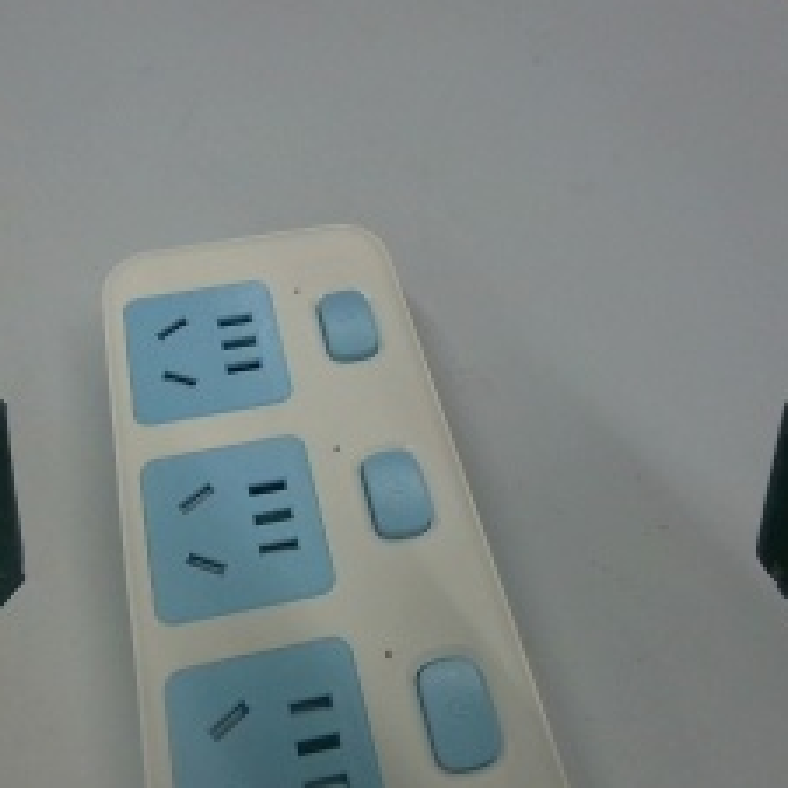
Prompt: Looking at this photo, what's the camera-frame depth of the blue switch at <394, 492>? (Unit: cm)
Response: Roughly 15.1 centimetres

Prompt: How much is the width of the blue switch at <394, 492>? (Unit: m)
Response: Roughly 0.011 metres

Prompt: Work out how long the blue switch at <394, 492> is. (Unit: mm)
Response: Roughly 18 millimetres

